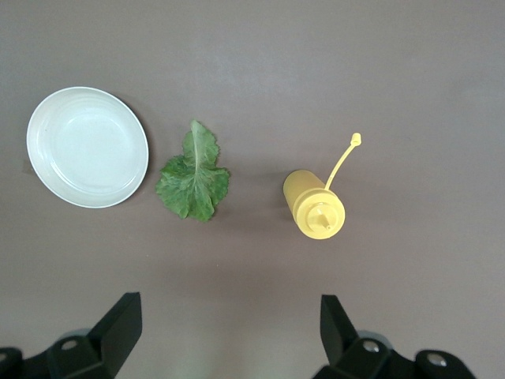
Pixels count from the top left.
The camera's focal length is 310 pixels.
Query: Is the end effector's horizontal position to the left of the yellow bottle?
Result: yes
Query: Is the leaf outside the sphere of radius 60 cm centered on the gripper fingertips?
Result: no
